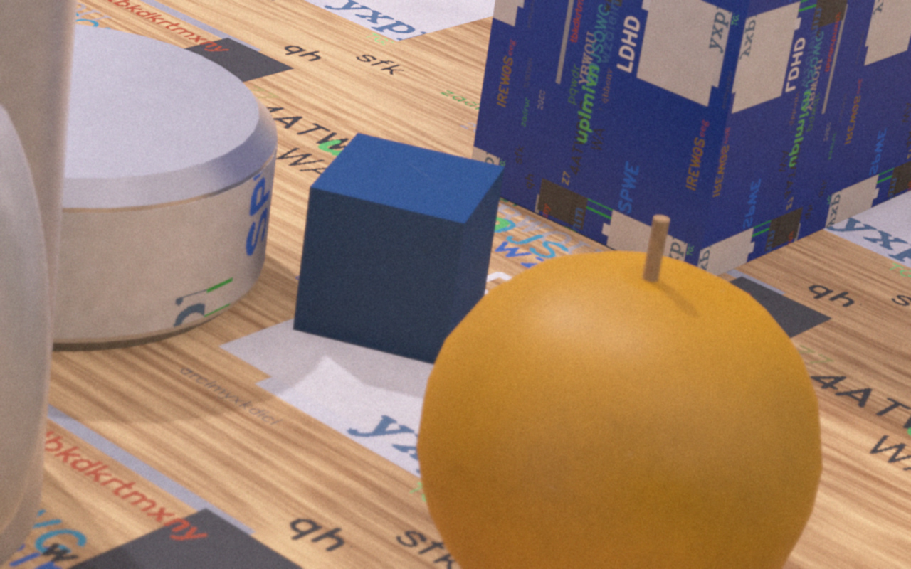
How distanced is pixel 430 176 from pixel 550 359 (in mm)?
114

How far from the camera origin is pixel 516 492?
36.1cm

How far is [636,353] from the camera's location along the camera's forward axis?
1.184 ft

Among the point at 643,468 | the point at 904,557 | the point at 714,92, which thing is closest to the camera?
the point at 643,468

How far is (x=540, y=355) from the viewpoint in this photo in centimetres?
36.4

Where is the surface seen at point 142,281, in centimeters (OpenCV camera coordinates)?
(-5.7, -0.1, 44.6)

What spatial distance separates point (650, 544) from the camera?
1.177 ft

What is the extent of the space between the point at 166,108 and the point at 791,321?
0.14 metres

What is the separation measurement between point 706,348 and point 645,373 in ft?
0.04

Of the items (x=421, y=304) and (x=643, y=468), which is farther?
(x=421, y=304)

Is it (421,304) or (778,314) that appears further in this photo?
(778,314)

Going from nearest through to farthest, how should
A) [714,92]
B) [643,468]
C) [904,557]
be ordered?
[643,468]
[904,557]
[714,92]

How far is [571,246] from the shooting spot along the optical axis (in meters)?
0.52

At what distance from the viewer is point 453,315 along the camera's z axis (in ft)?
1.52

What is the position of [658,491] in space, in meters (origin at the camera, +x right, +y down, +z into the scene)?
(0.029, 0.030, 0.357)

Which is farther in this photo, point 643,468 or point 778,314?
point 778,314

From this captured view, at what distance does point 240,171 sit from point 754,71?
0.11 metres

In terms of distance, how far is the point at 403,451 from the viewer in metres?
0.43

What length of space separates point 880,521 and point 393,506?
0.09m

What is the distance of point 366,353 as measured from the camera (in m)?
0.47

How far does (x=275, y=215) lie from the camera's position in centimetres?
51.8

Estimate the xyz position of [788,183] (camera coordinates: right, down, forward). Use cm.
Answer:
(7.1, -2.2, 52.7)

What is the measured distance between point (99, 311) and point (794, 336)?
143mm
